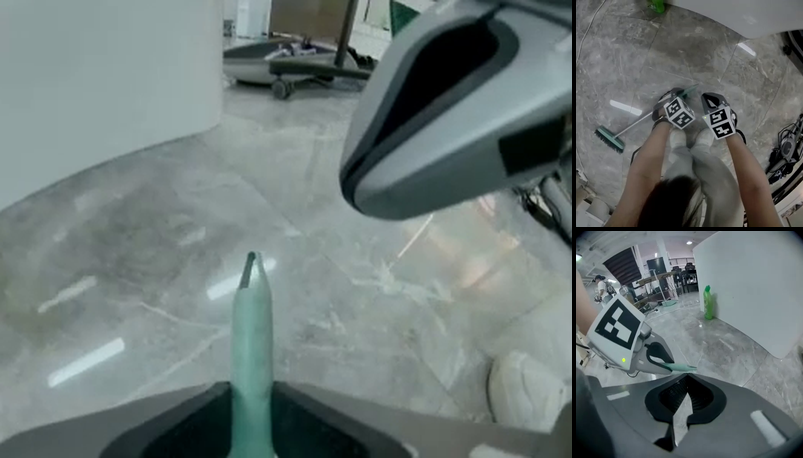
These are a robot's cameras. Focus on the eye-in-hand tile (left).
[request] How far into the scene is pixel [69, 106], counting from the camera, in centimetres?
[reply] Roughly 23.6 centimetres from the viewpoint.
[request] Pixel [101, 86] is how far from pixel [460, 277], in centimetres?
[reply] Best guess: 55.7 centimetres.
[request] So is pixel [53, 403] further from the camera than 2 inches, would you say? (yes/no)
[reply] yes
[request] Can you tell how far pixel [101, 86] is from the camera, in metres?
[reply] Approximately 0.258 metres.
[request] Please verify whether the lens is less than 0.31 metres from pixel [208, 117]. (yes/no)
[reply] no
